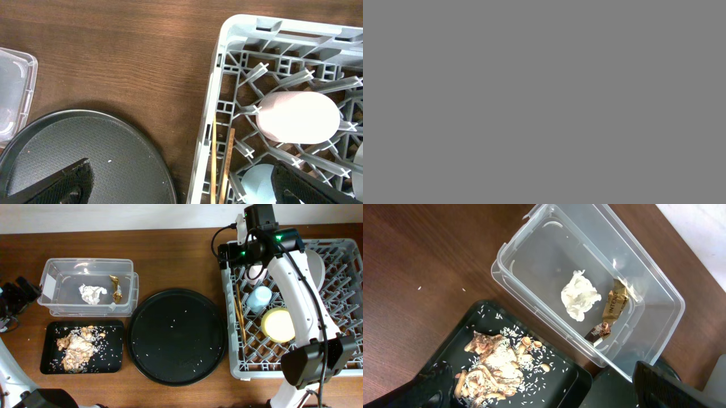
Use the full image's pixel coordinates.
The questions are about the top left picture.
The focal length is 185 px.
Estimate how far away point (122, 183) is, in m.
0.329
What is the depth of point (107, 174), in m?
0.333
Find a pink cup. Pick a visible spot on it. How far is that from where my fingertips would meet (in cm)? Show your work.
Where the fingertips would meet: pixel (179, 168), depth ≈ 9.5 cm
Pink cup: pixel (298, 118), depth ≈ 20.3 cm
Forward = object depth − fingertip depth = 20.3 − 9.5 = 10.8 cm
Right of the fingertips ≈ 13.1 cm
Down from the fingertips ≈ -1.6 cm
Total distance = √(forward² + right² + down²) = √(10.8² + 13.1² + (-1.6)²) = 17.1 cm
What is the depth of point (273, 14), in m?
0.321
